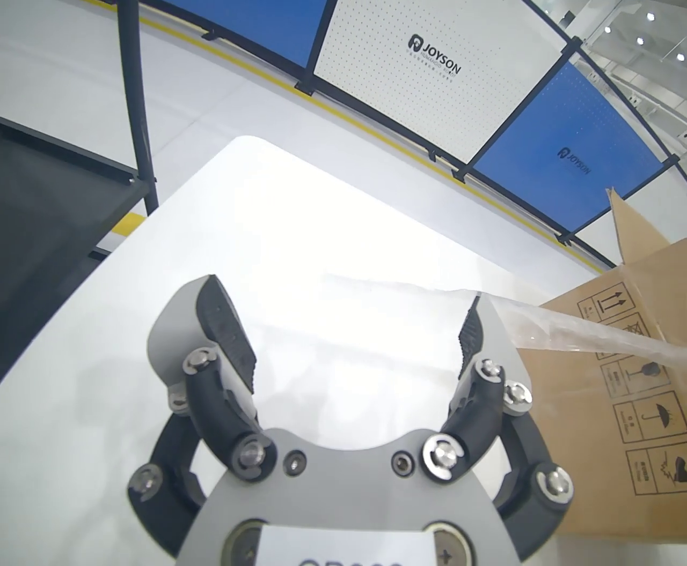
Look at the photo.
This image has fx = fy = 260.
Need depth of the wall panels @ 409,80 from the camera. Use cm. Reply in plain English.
The depth of the wall panels @ 409,80 is 178 centimetres.
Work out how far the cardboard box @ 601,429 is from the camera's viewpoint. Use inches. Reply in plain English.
The depth of the cardboard box @ 601,429 is 8 inches.
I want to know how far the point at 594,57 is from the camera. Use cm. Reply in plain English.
The estimated depth of the point at 594,57 from the camera is 160 centimetres.
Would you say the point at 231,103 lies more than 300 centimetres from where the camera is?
no
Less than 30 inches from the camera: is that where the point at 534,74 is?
no
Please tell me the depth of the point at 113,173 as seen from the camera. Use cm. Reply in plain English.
Seen from the camera, the point at 113,173 lies at a depth of 45 centimetres.
